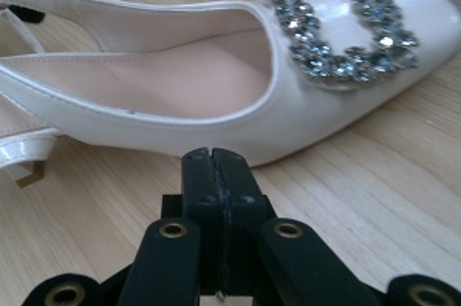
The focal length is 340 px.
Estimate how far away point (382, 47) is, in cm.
11.5
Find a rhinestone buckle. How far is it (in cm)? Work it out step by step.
Location: (361, 67)
Edge pixels: (291, 44), (393, 3)
Apparent size = √((393 - 291)² + (44 - 3)²) = 110 px
Physical size ≈ 3.8 cm
Depth = focal length × physical size / apparent size = 340 × 3.8 / 110 = 11.7 cm
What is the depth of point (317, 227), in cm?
12.8
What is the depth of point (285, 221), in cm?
7.6
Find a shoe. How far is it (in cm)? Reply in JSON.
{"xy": [221, 74], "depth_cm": 16.2}
